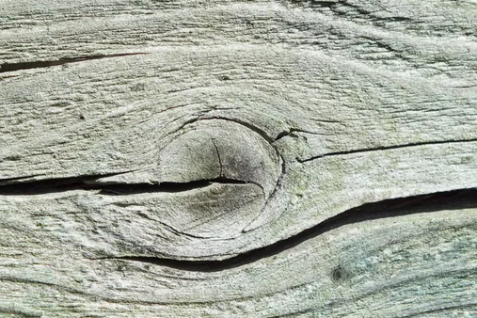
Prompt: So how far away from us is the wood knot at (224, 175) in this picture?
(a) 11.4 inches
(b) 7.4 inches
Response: b

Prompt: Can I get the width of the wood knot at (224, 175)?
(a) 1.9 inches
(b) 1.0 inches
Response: b

